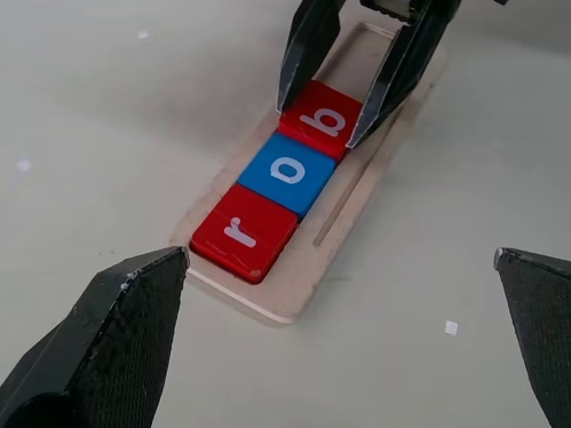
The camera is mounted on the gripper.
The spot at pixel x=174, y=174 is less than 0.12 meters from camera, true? Nope.
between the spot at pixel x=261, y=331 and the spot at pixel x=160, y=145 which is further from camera The spot at pixel x=160, y=145.
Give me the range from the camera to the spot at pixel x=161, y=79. 0.211 meters.
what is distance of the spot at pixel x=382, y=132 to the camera 0.202 meters.
